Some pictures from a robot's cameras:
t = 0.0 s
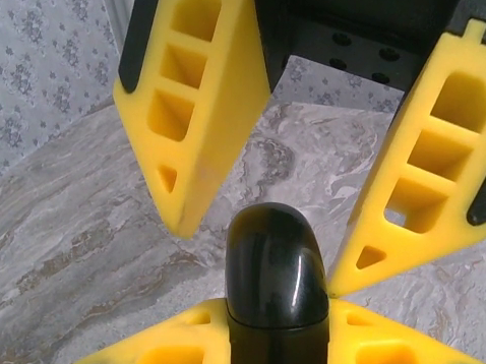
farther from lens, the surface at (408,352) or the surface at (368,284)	The surface at (368,284).
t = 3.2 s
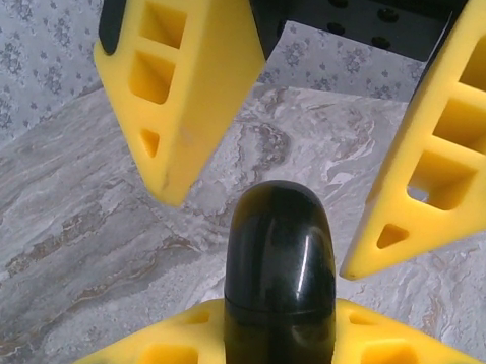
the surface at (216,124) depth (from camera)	11 cm.
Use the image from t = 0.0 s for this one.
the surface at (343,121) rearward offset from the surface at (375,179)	58 cm.
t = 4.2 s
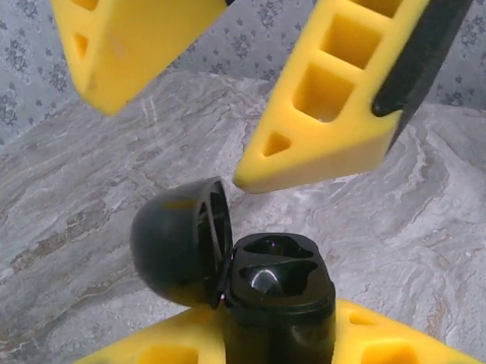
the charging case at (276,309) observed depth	6 cm.
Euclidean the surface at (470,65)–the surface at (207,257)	72 cm.
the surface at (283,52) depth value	76 cm.
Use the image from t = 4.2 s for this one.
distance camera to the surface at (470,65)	64 cm.
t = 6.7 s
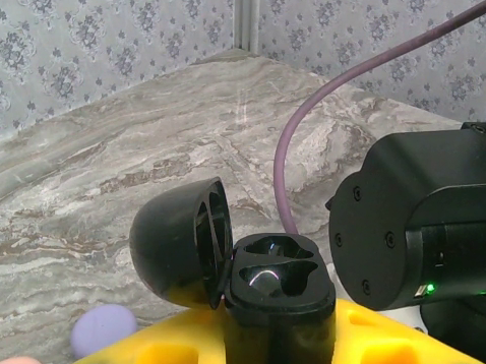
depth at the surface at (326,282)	7 cm.
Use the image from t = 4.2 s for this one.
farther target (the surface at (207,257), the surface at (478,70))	The surface at (478,70).
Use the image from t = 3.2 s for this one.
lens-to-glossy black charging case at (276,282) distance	7 cm.
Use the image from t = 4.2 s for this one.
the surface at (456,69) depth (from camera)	65 cm.
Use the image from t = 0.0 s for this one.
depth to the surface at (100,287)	44 cm.
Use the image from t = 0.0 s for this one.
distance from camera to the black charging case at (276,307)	7 cm.
